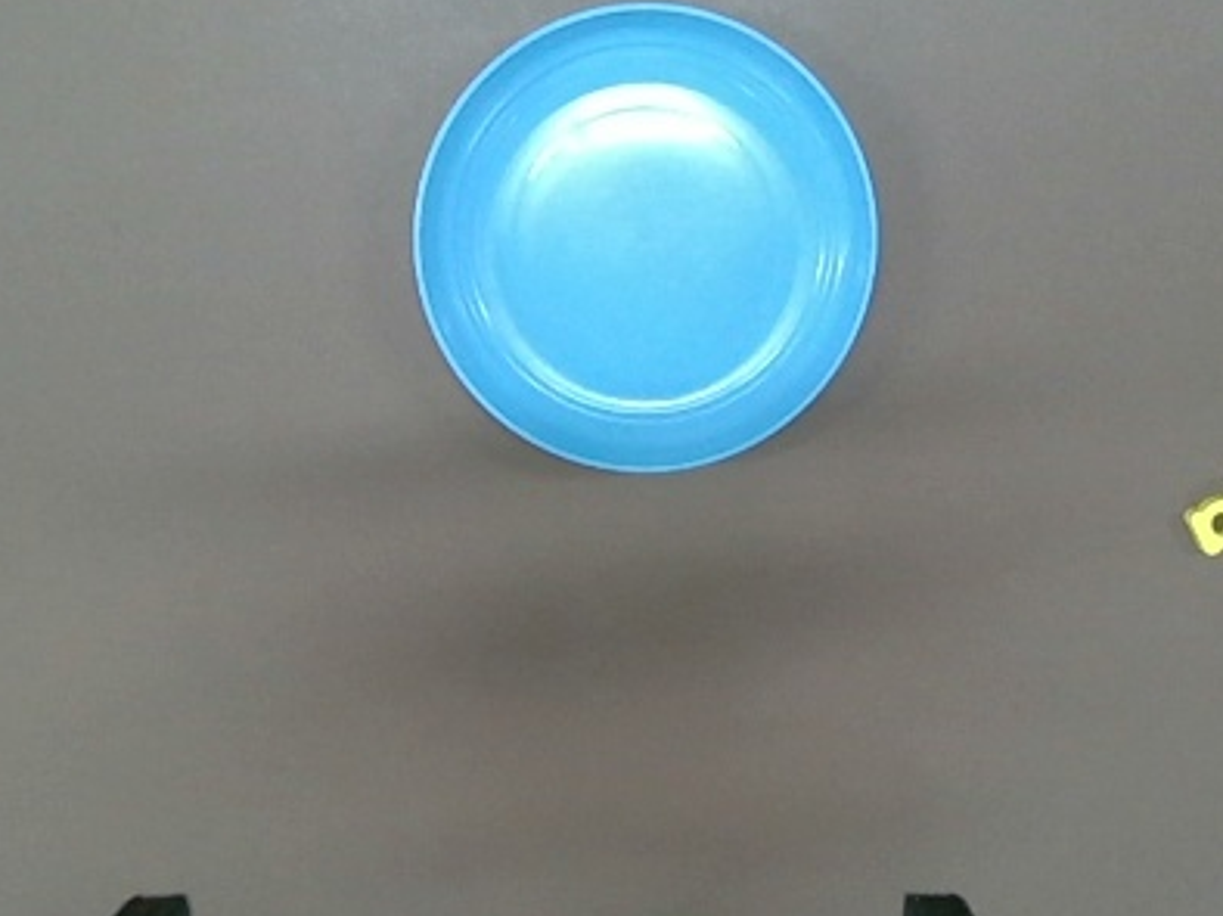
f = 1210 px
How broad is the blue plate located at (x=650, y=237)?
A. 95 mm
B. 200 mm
B. 200 mm
